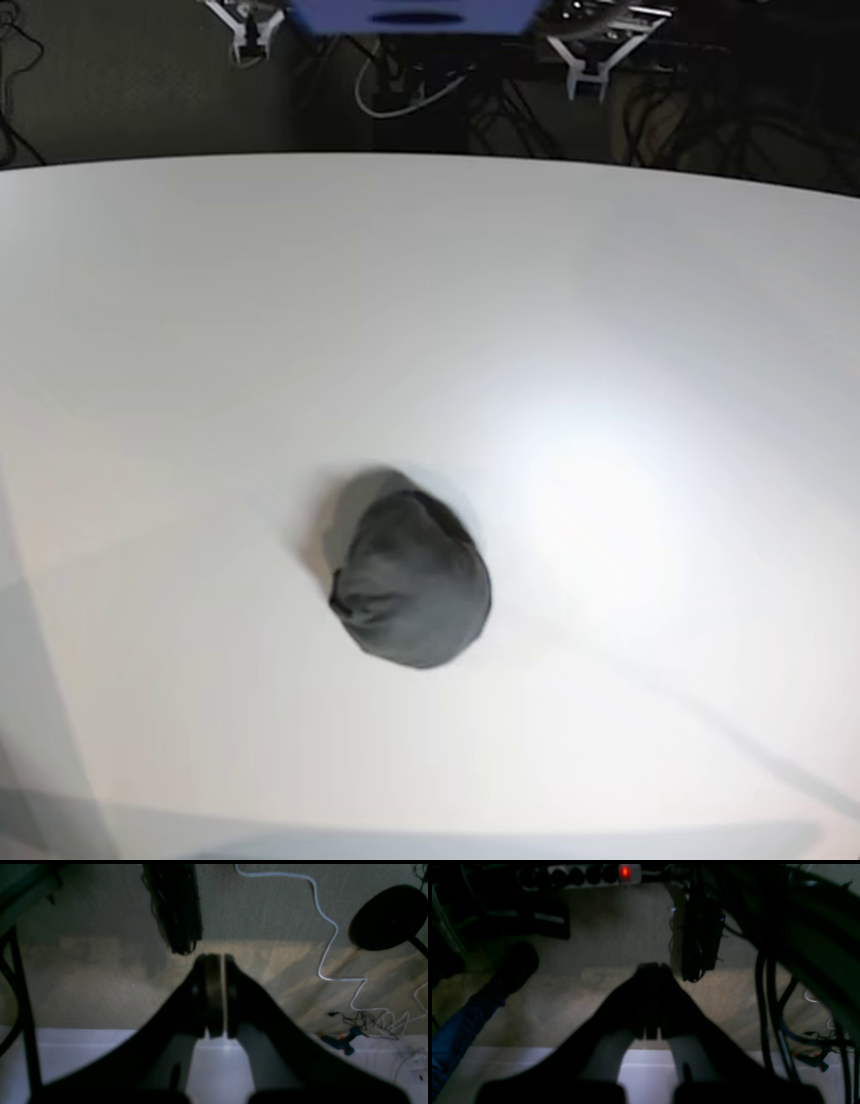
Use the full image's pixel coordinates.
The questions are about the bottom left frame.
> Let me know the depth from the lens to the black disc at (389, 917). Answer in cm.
About 59.9cm.
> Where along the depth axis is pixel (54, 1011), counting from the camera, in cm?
About 101.4cm.
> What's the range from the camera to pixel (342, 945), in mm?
About 697mm.
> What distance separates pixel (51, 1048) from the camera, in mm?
About 1094mm.
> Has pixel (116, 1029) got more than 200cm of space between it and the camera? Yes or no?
No.
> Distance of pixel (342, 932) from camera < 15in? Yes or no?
No.
